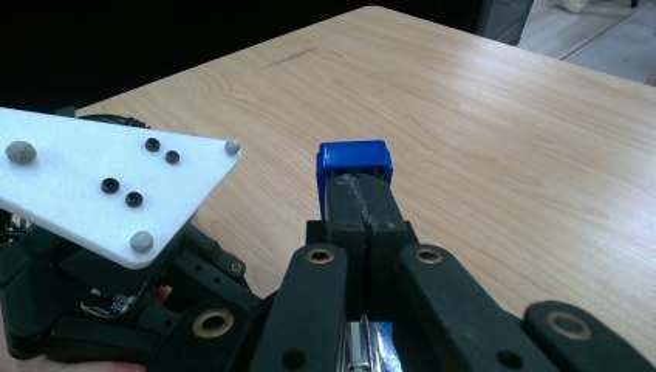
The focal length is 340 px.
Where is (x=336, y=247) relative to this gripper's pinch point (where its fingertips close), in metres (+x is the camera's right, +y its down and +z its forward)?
(-0.007, 0.007, -0.039)

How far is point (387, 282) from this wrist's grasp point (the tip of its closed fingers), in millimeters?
37

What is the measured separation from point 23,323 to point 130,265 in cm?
5.4

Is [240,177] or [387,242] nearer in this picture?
[387,242]

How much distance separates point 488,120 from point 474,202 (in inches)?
4.87

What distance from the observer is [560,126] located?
338mm

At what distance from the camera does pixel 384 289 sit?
0.264 ft

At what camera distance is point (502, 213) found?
26.2cm

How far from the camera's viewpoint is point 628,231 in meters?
0.246

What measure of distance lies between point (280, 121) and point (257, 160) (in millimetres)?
65

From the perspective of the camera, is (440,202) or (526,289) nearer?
(526,289)

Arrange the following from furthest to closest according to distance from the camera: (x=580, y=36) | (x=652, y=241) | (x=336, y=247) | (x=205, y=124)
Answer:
(x=580, y=36) → (x=205, y=124) → (x=652, y=241) → (x=336, y=247)

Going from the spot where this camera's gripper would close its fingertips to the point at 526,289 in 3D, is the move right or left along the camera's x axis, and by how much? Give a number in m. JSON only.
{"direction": "right", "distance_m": 0.121}

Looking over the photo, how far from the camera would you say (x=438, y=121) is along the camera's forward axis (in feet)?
1.152

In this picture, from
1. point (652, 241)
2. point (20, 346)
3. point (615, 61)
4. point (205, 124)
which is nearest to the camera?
point (20, 346)

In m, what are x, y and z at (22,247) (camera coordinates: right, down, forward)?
(-0.092, 0.018, 0.100)

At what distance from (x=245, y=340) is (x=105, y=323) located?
0.088 m

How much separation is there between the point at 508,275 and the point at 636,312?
0.072 m

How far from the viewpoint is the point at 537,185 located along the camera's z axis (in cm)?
28.2

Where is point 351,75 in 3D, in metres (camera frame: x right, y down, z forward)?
(0.031, -0.140, 0.427)

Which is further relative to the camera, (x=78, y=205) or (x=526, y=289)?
(x=526, y=289)

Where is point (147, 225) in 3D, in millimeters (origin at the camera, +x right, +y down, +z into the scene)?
(-48, 11, 89)

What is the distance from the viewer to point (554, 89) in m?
0.388

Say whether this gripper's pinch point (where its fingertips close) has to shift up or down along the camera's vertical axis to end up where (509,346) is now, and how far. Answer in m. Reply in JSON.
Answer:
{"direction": "down", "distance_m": 0.017}

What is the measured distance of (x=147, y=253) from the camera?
0.279ft

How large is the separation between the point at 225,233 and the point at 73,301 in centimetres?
14.5

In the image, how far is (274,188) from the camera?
0.289 metres
